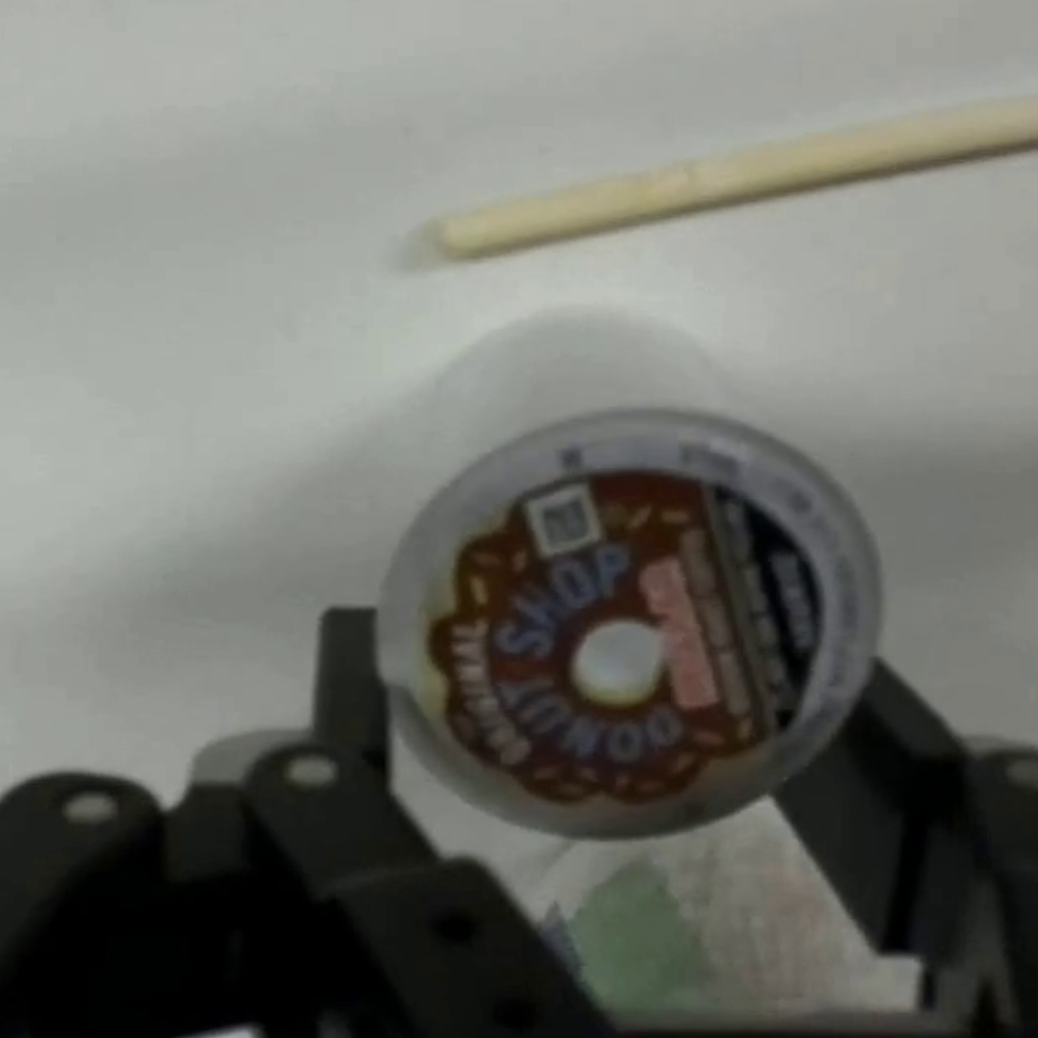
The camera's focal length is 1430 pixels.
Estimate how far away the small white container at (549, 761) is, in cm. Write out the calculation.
True size: about 4.6 cm
Opposite edges: (409, 529), (875, 644)
Apparent size = sqrt((875 - 409)^2 + (644 - 529)^2) = 480 px
Depth = focal length * true size / apparent size = 1430 * 4.6 / 480 = 13.7 cm
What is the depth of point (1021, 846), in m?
0.109
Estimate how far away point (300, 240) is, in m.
0.168
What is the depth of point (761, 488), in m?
0.130
